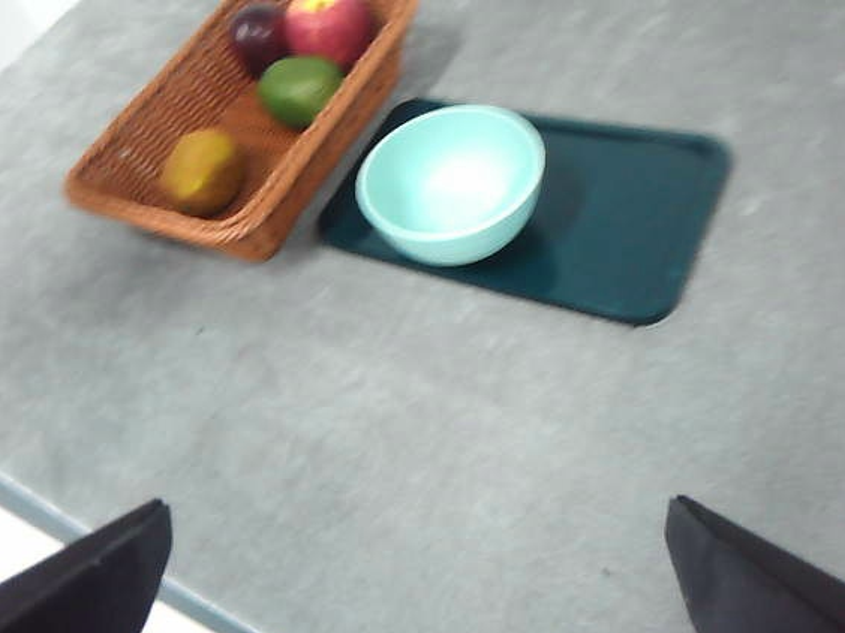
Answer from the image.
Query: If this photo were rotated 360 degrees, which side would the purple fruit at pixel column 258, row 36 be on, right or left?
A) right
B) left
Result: B) left
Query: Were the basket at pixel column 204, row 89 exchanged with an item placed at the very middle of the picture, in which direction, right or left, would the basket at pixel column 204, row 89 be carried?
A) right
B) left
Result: A) right
